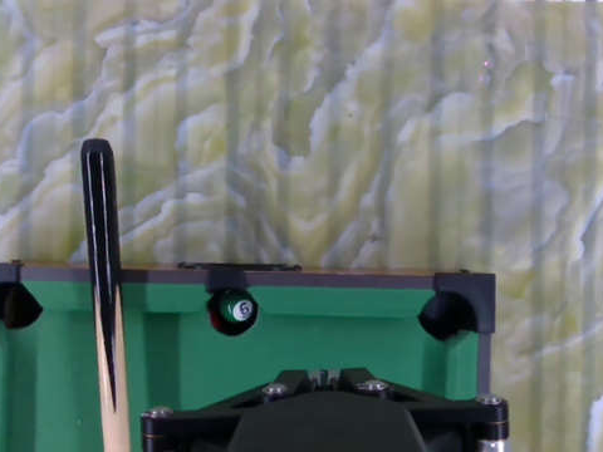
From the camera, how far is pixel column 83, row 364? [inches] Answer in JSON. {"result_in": 15.6}
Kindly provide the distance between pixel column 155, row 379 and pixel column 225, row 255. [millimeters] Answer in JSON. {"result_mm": 108}
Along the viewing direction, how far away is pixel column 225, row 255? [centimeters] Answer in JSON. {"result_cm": 45.2}
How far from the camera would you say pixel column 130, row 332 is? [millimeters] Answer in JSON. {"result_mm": 393}
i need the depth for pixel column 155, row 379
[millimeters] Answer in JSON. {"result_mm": 395}
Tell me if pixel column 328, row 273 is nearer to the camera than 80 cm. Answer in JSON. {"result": true}
